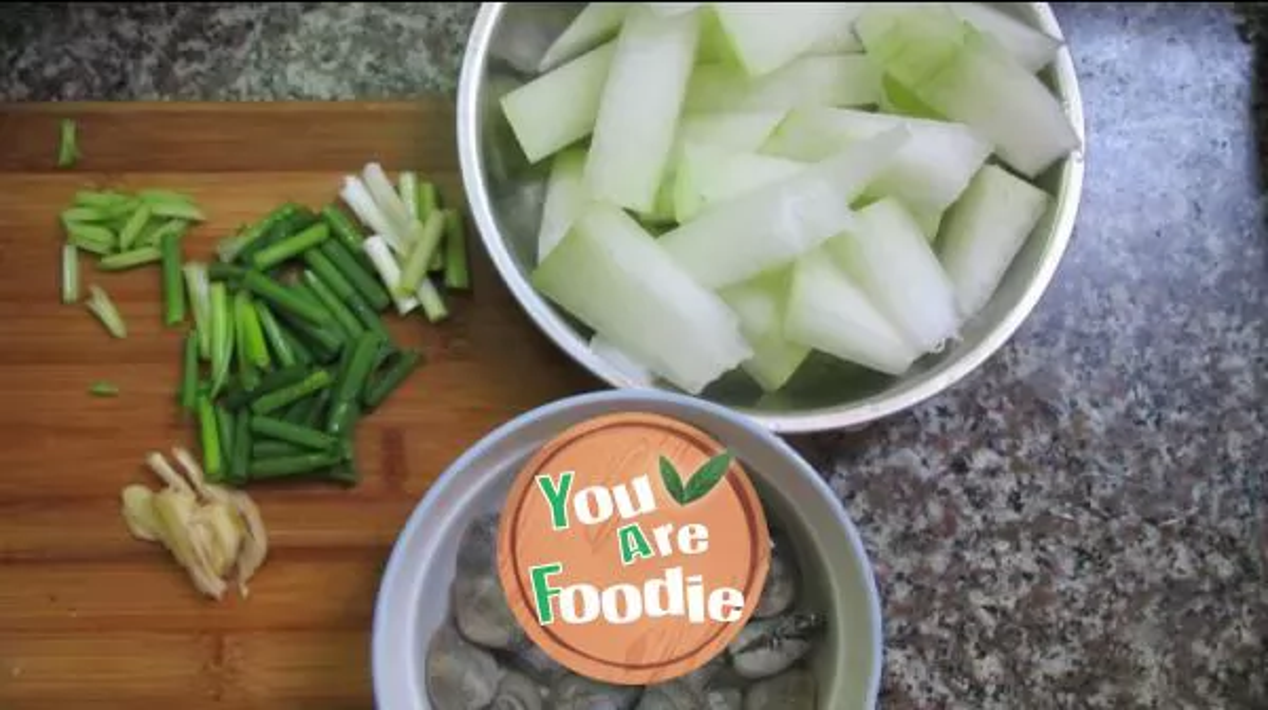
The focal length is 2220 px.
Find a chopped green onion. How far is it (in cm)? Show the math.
Pixel: (220, 337)
Edge pixels: (216, 394), (220, 282)
Apparent size = sqrt((220 - 216)^2 + (394 - 282)^2) = 112 px
True size: about 4.0 cm
Distance from the camera = focal length * true size / apparent size = 2220 * 4.0 / 112 = 79.3 cm
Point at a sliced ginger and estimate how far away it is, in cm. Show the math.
Pixel: (199, 525)
Edge pixels: (134, 484), (254, 571)
Apparent size = sqrt((254 - 134)^2 + (571 - 484)^2) = 148 px
True size: about 5.1 cm
Distance from the camera = focal length * true size / apparent size = 2220 * 5.1 / 148 = 76.5 cm
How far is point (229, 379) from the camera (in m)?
0.79
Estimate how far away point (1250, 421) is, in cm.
81.8
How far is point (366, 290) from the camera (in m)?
0.80
